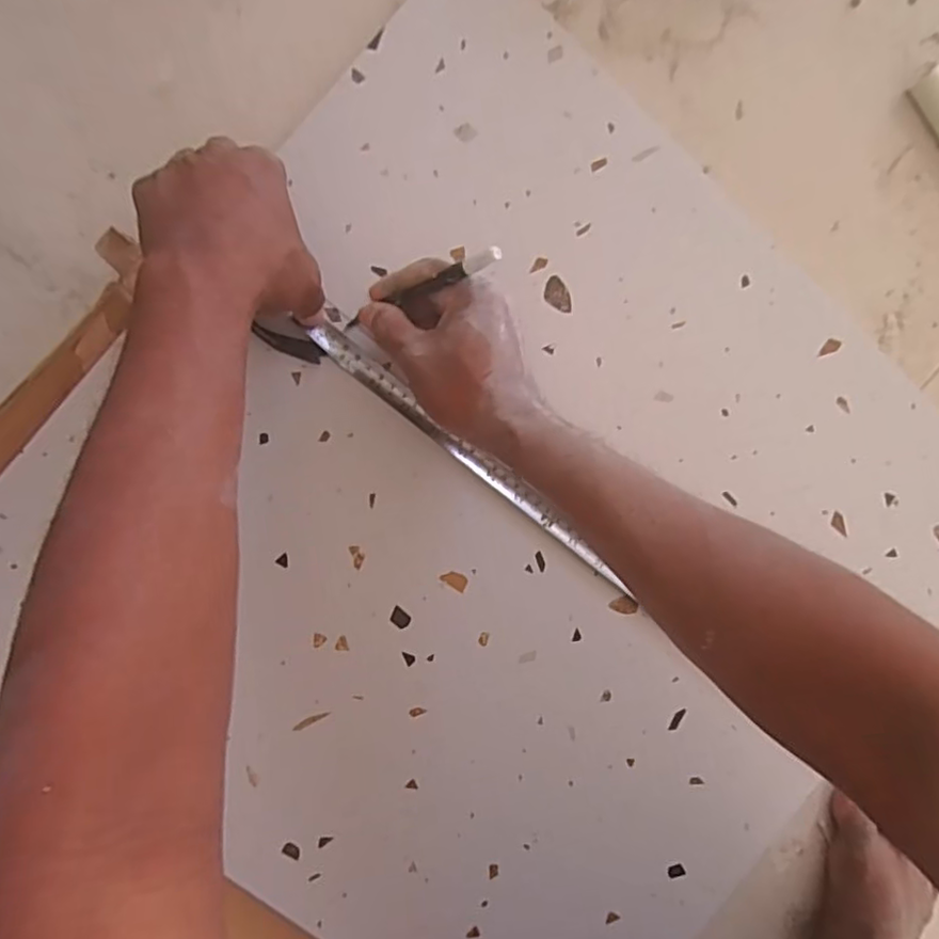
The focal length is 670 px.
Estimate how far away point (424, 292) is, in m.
0.397
